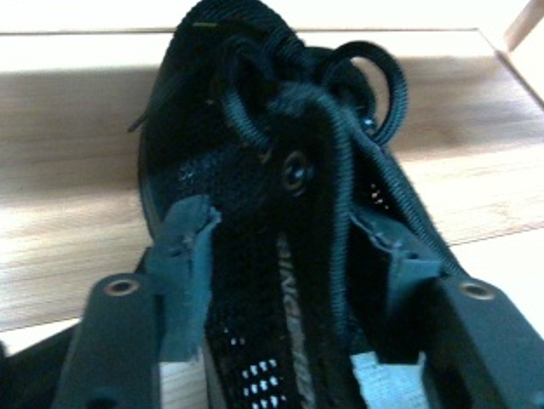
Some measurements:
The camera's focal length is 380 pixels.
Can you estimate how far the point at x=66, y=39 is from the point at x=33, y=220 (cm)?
13.2 cm
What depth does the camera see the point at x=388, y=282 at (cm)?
7.8 cm
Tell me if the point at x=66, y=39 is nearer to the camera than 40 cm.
yep
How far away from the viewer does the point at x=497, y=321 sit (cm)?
6.5 cm
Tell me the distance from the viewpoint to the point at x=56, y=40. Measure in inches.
9.0 in
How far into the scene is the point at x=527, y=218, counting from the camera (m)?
0.242 m
